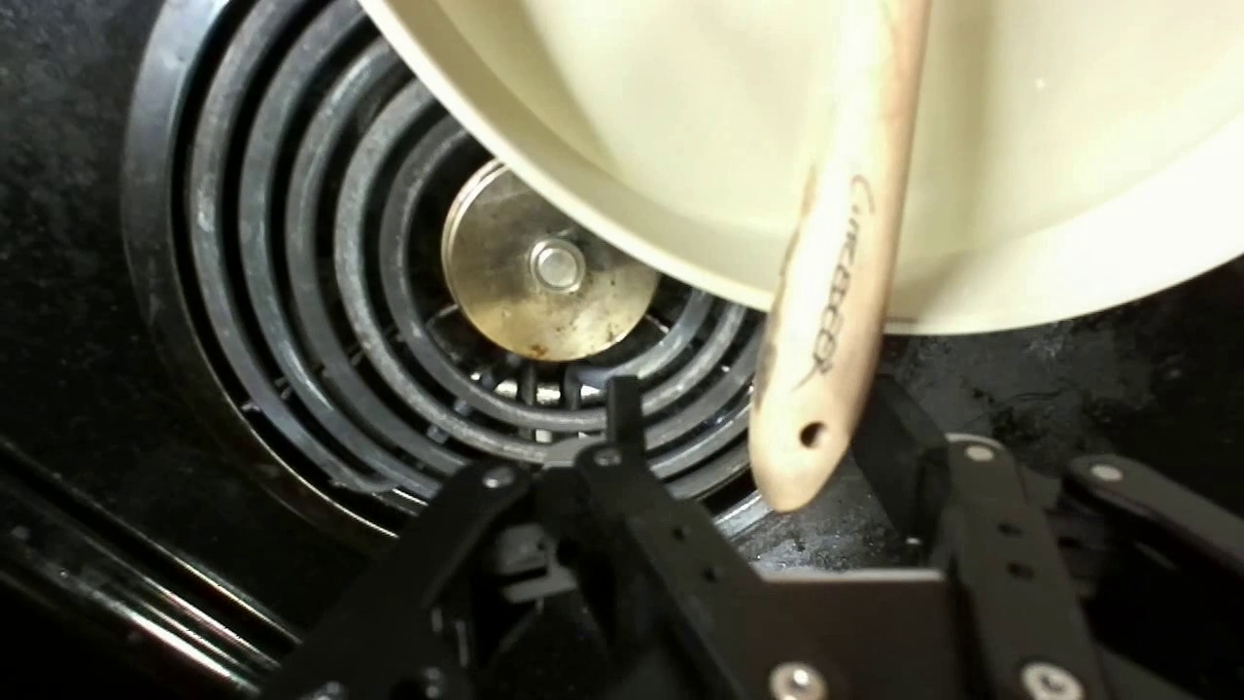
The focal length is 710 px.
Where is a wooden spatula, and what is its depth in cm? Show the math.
Location: (827, 314)
Edges: (791, 241), (893, 264)
Apparent size = sqrt((893 - 791)^2 + (264 - 241)^2) = 105 px
True size: about 2.1 cm
Distance = focal length * true size / apparent size = 710 * 2.1 / 105 = 14.2 cm
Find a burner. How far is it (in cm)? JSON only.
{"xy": [313, 183], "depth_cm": 18.2}
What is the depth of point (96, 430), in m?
0.212
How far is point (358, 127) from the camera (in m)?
0.182
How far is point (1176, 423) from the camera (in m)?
0.266
